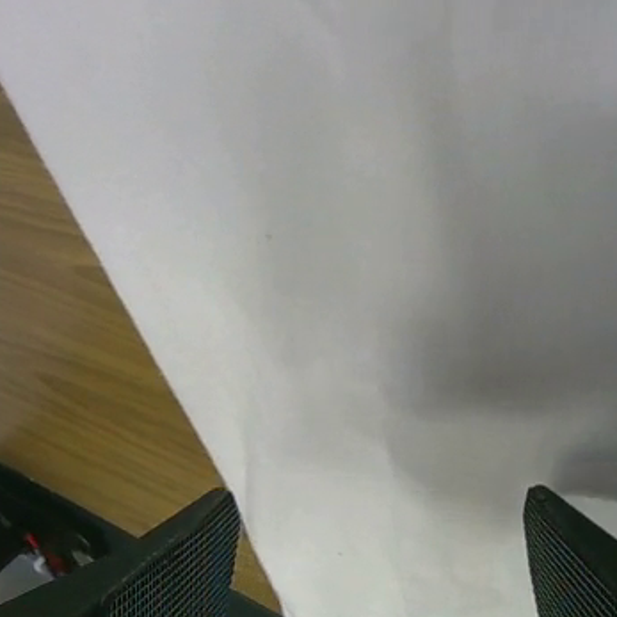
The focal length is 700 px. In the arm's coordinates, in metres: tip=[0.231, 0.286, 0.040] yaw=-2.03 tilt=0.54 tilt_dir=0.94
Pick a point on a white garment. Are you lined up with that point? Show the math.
White garment: at (445, 244)
Going straight down, the gripper lands at: (446, 409)
Gap right in the image ~ -0.002 m
Gap up in the image ~ 0.046 m
Image right, in the arm's axes = (cos(yaw), sin(yaw)) = (cos(-2.03), sin(-2.03)) = (-0.443, -0.896)
Image up, in the arm's axes = (-sin(yaw), cos(yaw)) = (0.896, -0.443)
Move = gap right * image right + gap up * image up = -0.002 * (-0.443, -0.896) + 0.046 * (0.896, -0.443) = (0.042, -0.019) m
New position = tip + move = (0.231, 0.286) + (0.042, -0.019) = (0.273, 0.267) m
Length of the move = sqrt(0.042**2 + (-0.019)**2) = 0.046 m
Lined up (within 0.02 m)? 0.046 >= 0.02, so no
